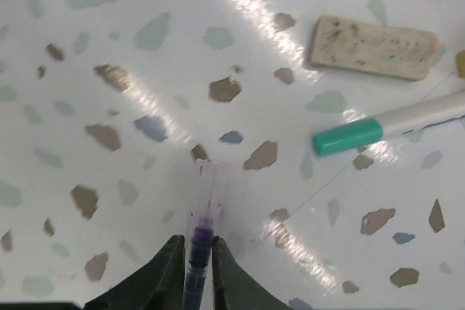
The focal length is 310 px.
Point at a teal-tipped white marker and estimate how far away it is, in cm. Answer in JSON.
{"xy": [433, 113], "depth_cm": 15.3}
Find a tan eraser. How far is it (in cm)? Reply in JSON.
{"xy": [351, 45], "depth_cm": 14.1}
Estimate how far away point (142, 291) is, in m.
0.08
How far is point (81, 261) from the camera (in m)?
0.18
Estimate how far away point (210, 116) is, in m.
0.16
